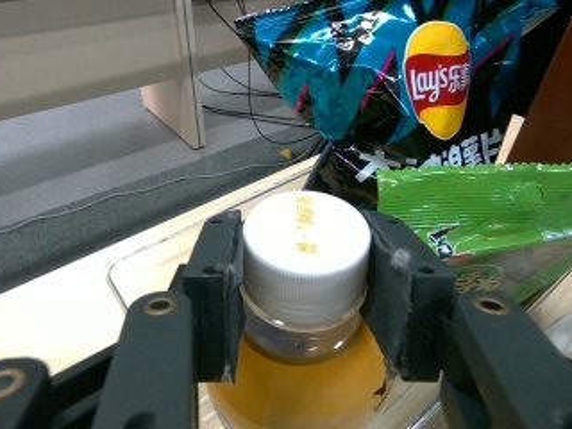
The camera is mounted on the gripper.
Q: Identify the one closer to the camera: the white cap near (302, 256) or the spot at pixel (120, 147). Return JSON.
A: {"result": "white cap near (302, 256)"}
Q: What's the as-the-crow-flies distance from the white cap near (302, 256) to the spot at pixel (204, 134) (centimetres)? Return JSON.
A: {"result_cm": 171.9}
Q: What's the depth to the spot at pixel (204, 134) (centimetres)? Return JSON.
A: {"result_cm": 172.3}
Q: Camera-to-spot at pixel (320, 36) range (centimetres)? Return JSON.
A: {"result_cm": 17.7}
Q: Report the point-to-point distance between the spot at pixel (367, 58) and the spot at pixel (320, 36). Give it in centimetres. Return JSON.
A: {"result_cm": 2.3}
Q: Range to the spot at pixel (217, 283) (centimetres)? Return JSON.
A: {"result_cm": 7.3}
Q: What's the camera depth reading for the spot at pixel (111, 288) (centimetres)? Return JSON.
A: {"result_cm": 28.5}
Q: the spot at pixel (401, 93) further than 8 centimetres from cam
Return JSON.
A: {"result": true}
